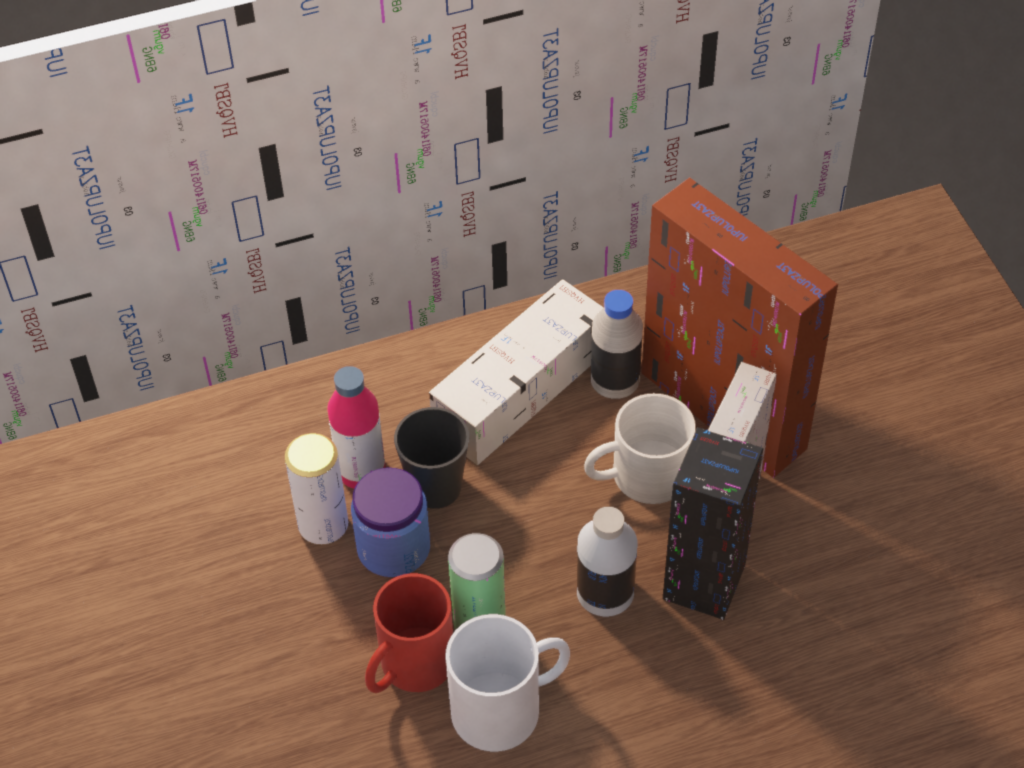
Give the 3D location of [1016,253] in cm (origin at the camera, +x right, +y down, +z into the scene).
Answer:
(89.5, -23.2, 337.7)

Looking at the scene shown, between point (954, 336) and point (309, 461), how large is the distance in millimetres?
758

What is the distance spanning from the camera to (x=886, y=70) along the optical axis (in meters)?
3.661

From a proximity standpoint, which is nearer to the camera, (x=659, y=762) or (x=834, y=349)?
(x=659, y=762)

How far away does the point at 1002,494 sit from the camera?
79.62 inches

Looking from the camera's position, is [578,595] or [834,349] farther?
[834,349]

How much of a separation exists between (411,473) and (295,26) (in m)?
0.507

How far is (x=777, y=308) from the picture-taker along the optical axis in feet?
6.041

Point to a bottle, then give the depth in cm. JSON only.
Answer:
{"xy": [355, 426], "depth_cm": 194.9}

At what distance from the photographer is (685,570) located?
1891 millimetres

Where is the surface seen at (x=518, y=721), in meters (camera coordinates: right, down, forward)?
(0.006, 0.322, 1.817)

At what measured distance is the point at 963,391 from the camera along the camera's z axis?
82.89 inches

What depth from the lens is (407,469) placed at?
196.6 centimetres

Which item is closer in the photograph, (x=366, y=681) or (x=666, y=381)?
(x=366, y=681)

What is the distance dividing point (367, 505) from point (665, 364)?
381 mm

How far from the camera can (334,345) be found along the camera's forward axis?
250.4 cm

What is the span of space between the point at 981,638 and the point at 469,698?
0.534 m

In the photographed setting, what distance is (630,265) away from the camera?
101.75 inches
